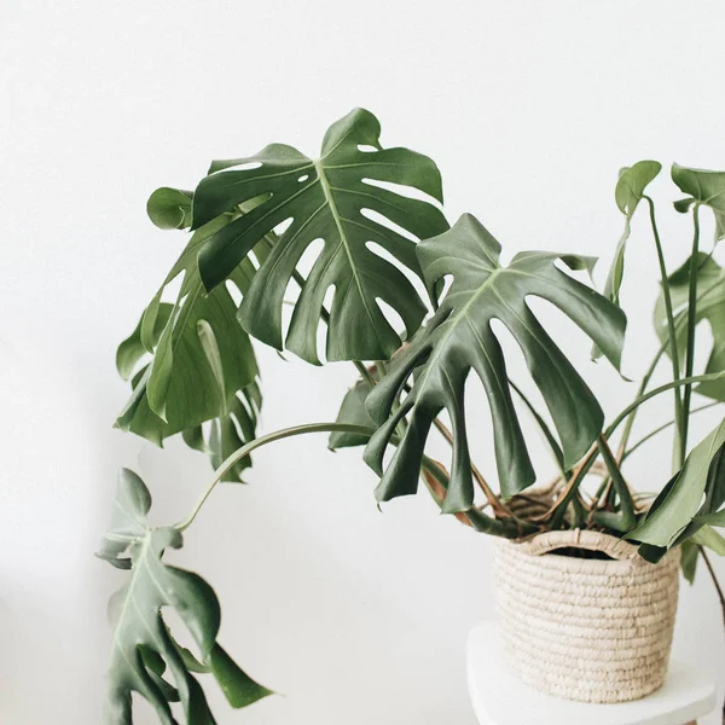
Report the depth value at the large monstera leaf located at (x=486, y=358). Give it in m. Maybe 1.558 m.
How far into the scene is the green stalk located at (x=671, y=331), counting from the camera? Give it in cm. About 177.3 cm from the camera.
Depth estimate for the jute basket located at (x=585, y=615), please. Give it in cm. Estimated at 175.9 cm.
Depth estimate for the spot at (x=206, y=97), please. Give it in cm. The spot at (x=206, y=97) sits about 229.2 cm away.
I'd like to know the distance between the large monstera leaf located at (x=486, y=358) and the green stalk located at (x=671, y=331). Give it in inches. The distance is about 13.5 in.
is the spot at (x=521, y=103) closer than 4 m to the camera Yes.
